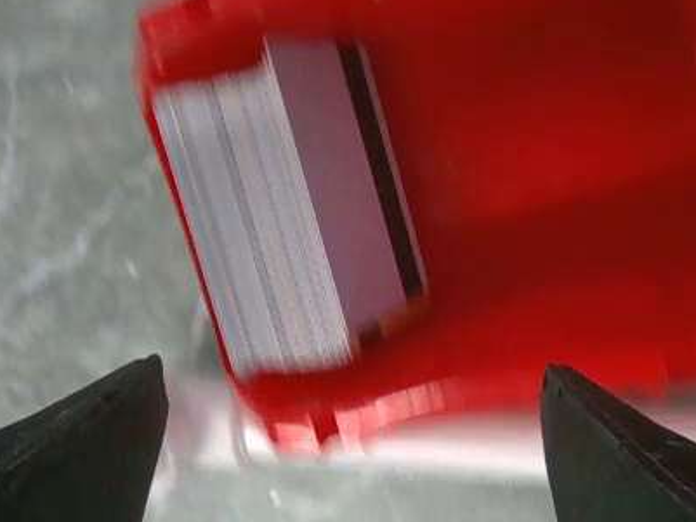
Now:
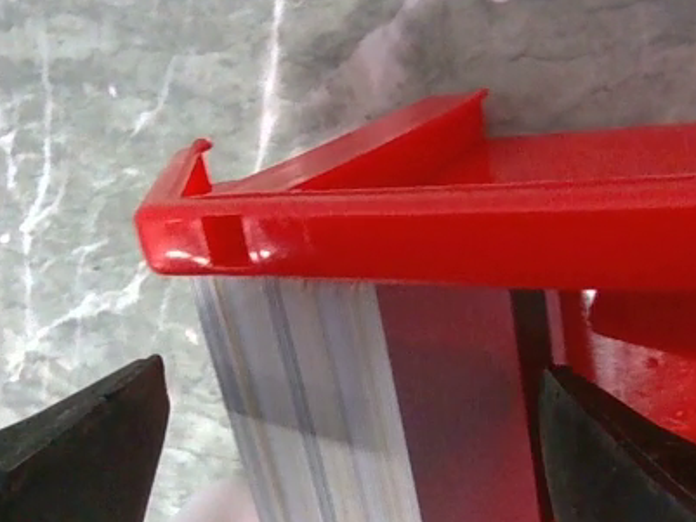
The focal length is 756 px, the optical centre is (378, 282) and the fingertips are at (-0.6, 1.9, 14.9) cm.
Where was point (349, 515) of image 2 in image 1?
[271, 244]
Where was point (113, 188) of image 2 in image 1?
[65, 160]
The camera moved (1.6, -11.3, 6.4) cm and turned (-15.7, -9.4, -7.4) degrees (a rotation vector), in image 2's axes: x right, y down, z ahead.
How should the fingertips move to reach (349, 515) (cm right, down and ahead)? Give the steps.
Match in image 1: (271, 244)
Lens distortion: small
With the camera's turn undone = (271, 244) rotated by (15.7, 9.4, 7.4) degrees = (414, 23)
Disparity in y = 23 − 515 = -492 px
Pixels from centre = 23 − 282 = -259 px
Depth = (focal length × move down − pixels from centre × move ahead) / disparity = (756 × (-11.3) − (-259) × 6.4) / (-492) = (-8542.8 − (-1657.6)) / (-492) = -6885.2 / (-492) = 14.0 cm
Right of the camera = (x − centre x) × depth / focal length = (349 − 378) × 14.0 / 756 = -0.5 cm
Down from the camera = (y − centre y) × depth / focal length = (515 − 282) × 14.0 / 756 = 4.3 cm
From the fingertips = (right, down, depth) − fingertips = (-0.5, 4.3, 14.0) − (-0.6, 1.9, 14.9) = (0.1, 2.4, -0.9) cm
Between the fingers? yes
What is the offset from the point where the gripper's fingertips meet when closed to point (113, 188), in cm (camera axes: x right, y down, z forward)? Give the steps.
Match in image 1: (65, 160)
Lens distortion: small
With the camera's turn undone = (65, 160) rotated by (15.7, 9.4, 7.4) degrees = (213, -90)
Disparity in y = -90 − 188 = -278 px
Pixels from centre = -90 − 282 = -372 px
Depth = (focal length × move down − pixels from centre × move ahead) / disparity = (756 × (-11.3) − (-372) × 6.4) / (-278) = (-8542.8 − (-2380.8)) / (-278) = -6162 / (-278) = 22.2 cm
Right of the camera = (x − centre x) × depth / focal length = (113 − 378) × 22.2 / 756 = -7.8 cm
Down from the camera = (y − centre y) × depth / focal length = (188 − 282) × 22.2 / 756 = -2.8 cm
From the fingertips = (right, down, depth) − fingertips = (-7.8, -2.8, 22.2) − (-0.6, 1.9, 14.9) = (-7.2, -4.7, 7.3) cm
Between the fingers? no
